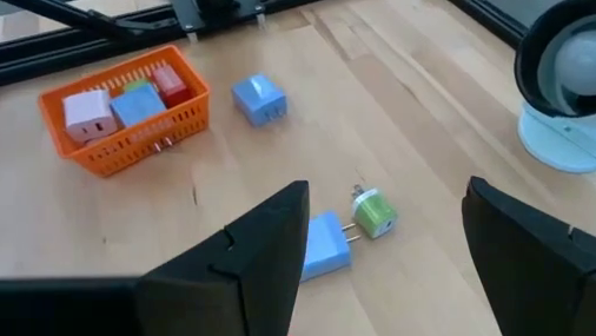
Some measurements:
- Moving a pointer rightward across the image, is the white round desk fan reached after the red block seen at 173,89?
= yes
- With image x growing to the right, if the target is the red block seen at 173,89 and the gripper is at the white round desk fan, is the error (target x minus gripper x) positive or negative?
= negative
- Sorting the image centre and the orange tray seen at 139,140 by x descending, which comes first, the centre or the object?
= the centre
